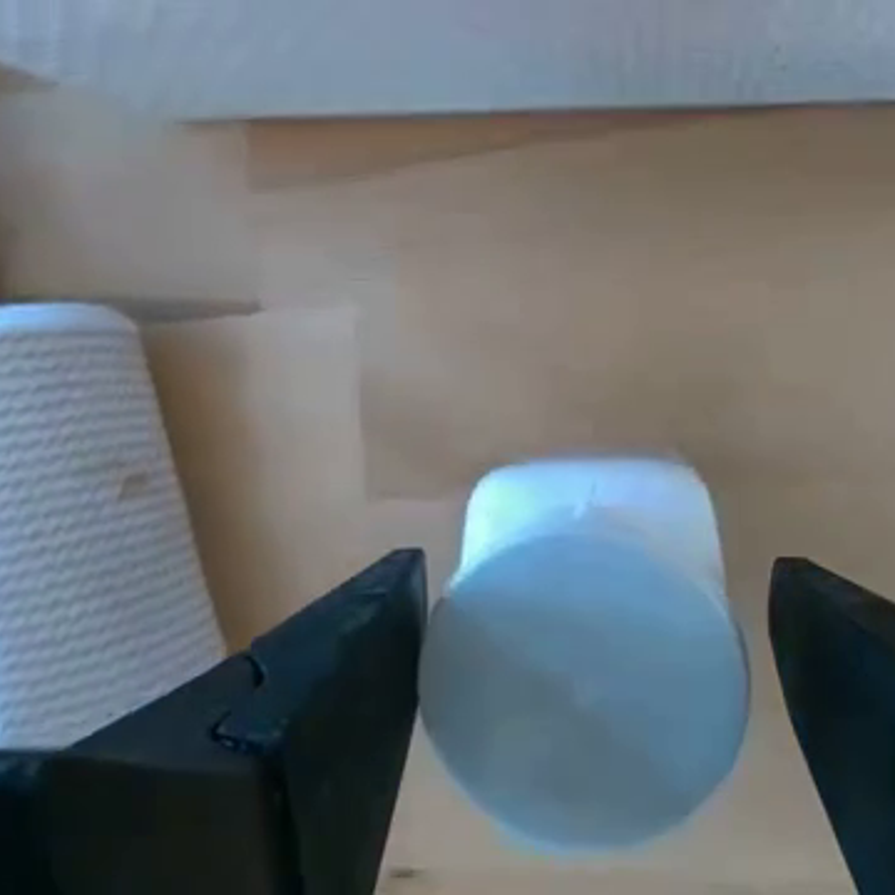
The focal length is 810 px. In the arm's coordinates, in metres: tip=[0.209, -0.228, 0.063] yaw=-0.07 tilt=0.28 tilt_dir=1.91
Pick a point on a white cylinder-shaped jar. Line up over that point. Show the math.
White cylinder-shaped jar: pixel (582, 660)
Spot straight below the gripper: (609, 595)
Gap right in the picture ≈ -0.003 m
Gap up in the picture ≈ -0.003 m
Picture right, in the arm's axes = (cos(yaw), sin(yaw)) = (cos(-0.07), sin(-0.07)) = (0.998, -0.070)
Picture up, in the arm's axes = (-sin(yaw), cos(yaw)) = (0.070, 0.998)
Move = gap right × picture right + gap up × picture up = -0.003 × (0.998, -0.070) + (-0.003) × (0.070, 0.998) = (-0.003, -0.003) m
Goal = tip + move = (0.209, -0.228) + (-0.003, -0.003) = (0.206, -0.231) m
Length of the move = √((-0.003)² + (-0.003)²) = 0.004 m
Lined up before moving (within 0.02 m)? 0.004 < 0.02, so yes
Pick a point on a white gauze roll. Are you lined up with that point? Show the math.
White gauze roll: pixel (48, 508)
Spot straight below the gripper: (609, 595)
Gap right in the picture ≈ -0.108 m
Gap up in the picture ≈ 0.005 m
Picture right, in the arm's axes = (cos(yaw), sin(yaw)) = (cos(-0.07), sin(-0.07)) = (0.998, -0.070)
Picture up, in the arm's axes = (-sin(yaw), cos(yaw)) = (0.070, 0.998)
Move = gap right × picture right + gap up × picture up = -0.108 × (0.998, -0.070) + 0.005 × (0.070, 0.998) = (-0.107, 0.013) m
Goal = tip + move = (0.209, -0.228) + (-0.107, 0.013) = (0.102, -0.215) m
Length of the move = √((-0.107)² + 0.013²) = 0.108 m
Lined up (within 0.02 m)? 0.108 ≥ 0.02, so no
